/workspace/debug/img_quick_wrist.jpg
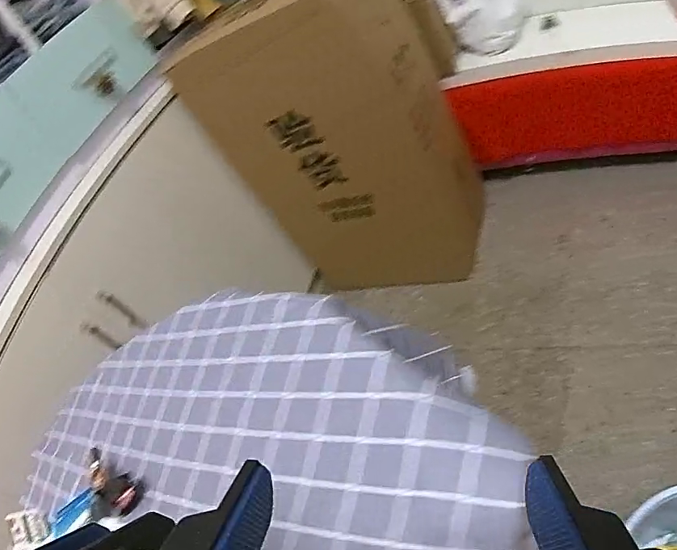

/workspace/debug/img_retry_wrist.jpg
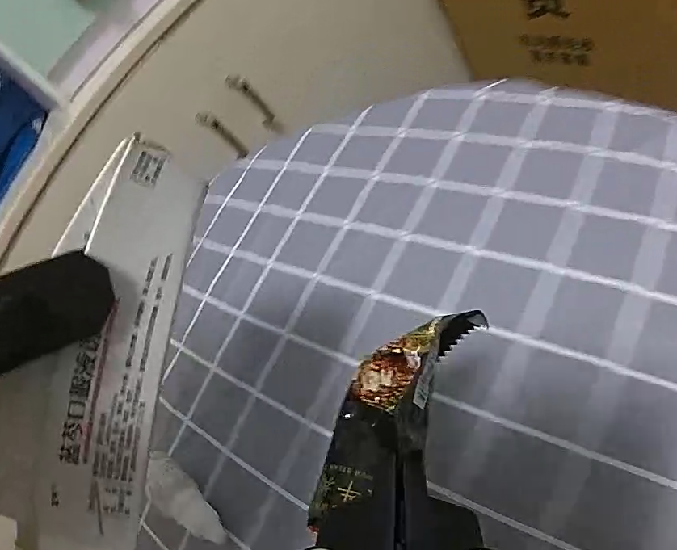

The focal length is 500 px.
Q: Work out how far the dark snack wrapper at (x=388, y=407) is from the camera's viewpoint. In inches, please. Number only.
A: 4.9
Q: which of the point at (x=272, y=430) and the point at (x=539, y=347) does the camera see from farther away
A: point at (x=272, y=430)
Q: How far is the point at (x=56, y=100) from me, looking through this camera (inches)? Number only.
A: 23.1
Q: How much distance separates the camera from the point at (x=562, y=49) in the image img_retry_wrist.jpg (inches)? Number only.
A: 32.2
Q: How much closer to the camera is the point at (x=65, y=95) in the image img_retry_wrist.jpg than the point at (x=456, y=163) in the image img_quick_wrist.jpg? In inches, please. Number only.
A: 25.0
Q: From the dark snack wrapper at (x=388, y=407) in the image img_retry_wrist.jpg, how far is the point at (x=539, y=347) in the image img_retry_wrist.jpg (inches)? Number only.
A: 3.6
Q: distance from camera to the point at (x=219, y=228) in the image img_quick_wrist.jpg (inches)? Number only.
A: 46.2
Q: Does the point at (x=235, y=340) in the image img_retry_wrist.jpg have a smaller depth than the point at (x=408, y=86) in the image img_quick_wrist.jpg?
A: yes
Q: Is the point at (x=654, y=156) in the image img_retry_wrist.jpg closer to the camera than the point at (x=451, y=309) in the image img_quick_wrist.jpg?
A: yes
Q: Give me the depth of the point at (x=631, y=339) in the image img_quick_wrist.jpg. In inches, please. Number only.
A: 37.3
